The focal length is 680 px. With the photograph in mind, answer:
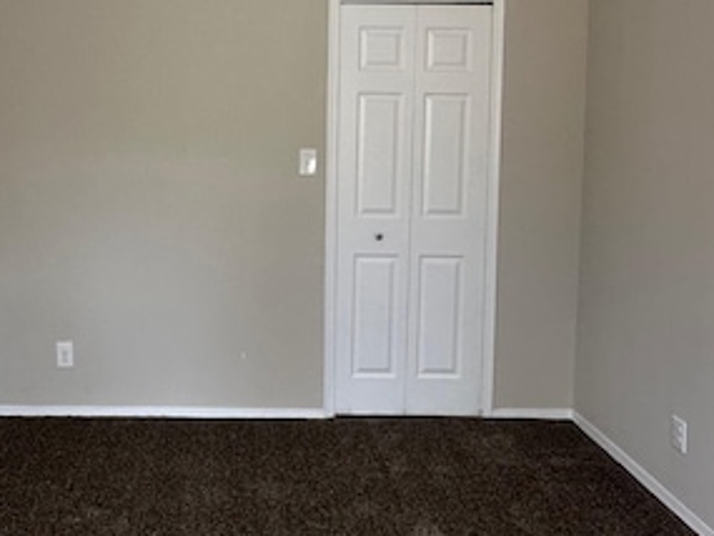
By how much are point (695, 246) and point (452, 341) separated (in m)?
1.19

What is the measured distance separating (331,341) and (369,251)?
0.46m

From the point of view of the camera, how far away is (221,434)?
3.18 m

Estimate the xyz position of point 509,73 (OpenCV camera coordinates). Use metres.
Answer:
(0.68, -0.91, 3.22)

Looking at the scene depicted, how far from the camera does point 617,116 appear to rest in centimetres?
306

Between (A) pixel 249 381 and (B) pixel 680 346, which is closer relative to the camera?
(B) pixel 680 346

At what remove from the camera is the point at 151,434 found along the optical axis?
3110 mm

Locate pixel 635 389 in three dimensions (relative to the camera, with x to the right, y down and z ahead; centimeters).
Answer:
(106, 44, 312)

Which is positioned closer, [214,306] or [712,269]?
[712,269]

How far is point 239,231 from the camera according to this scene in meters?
3.17

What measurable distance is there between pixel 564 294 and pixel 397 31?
146 centimetres

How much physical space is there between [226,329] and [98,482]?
0.87 meters

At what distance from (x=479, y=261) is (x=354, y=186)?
0.69 m

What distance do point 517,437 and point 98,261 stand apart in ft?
6.69

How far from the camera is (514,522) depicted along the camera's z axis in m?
2.75

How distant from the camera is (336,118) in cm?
314

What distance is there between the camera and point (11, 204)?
9.66ft

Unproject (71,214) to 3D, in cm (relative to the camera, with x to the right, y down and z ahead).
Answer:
(-133, -24, 301)

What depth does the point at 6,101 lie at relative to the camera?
2827 mm

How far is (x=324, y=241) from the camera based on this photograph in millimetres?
3263

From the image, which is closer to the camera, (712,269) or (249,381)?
(712,269)
